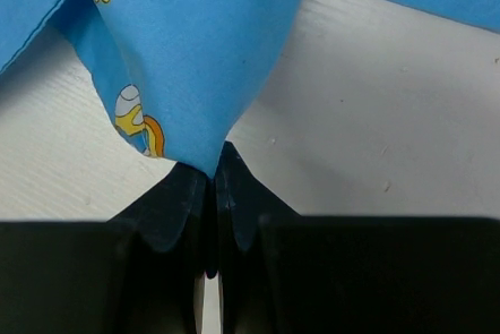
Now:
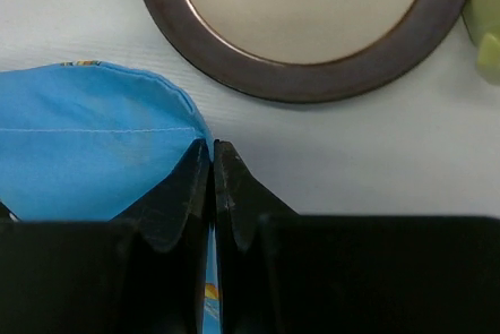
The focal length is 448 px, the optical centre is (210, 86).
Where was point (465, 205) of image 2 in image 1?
out of view
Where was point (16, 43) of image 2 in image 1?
out of view
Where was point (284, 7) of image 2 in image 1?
out of view
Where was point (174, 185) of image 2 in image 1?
on the gripper
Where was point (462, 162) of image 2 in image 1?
out of view
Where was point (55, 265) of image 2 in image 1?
on the gripper
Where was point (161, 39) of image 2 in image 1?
out of view
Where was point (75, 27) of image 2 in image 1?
out of view
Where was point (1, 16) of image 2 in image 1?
out of view
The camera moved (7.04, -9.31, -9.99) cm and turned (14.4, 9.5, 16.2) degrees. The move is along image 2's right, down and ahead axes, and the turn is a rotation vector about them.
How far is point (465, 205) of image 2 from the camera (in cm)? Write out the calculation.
Match in image 1: out of view, so can't triangulate
Estimated depth ≈ 29.6 cm
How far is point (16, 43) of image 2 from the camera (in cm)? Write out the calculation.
Match in image 1: out of view, so can't triangulate
Estimated depth ≈ 30.9 cm
